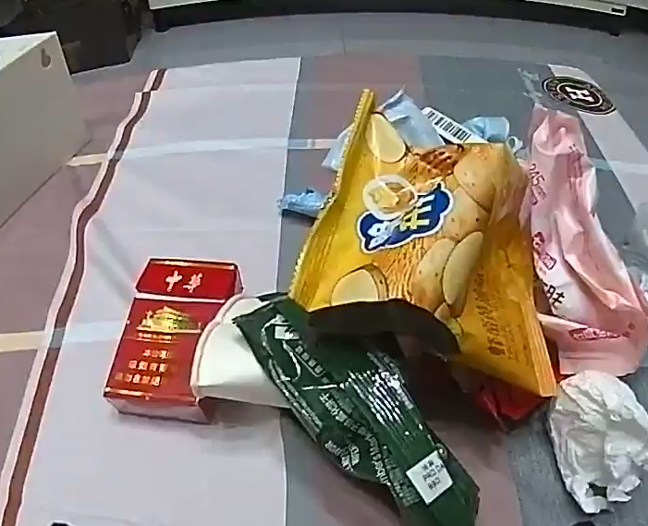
Check whether the distance from the camera to the crumpled white tissue at pixel (603,441) is below 17 in. (Y/N)
Answer:
Y
At what distance from the camera does the checked cloth at pixel (177,515) appear?
Answer:
Approx. 9.8 in
Between the pink bag at pixel (575,247) and the green wrapper at pixel (381,422), what's the distance?
Answer:
Approx. 5.3 in
What distance separates the green wrapper at pixel (381,422) from the camera?
Answer:
Approx. 8.5 in
